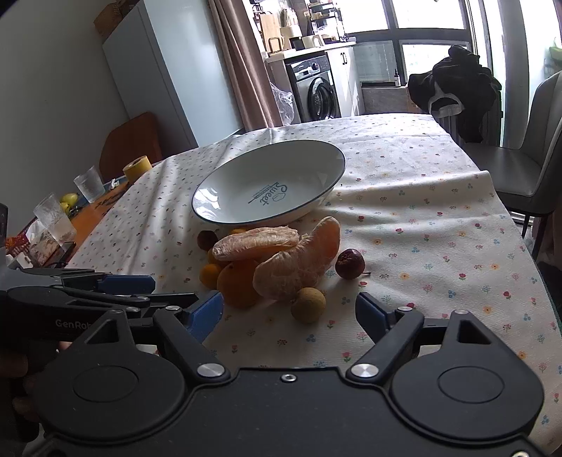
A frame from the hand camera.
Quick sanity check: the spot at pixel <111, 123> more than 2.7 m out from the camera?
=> No.
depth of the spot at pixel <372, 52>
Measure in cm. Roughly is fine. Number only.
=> 222
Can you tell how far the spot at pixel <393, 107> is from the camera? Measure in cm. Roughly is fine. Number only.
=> 239
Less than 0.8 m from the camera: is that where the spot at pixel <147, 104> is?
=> No.
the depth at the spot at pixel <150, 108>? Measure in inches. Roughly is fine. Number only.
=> 42
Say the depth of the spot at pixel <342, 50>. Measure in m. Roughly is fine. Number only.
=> 2.01
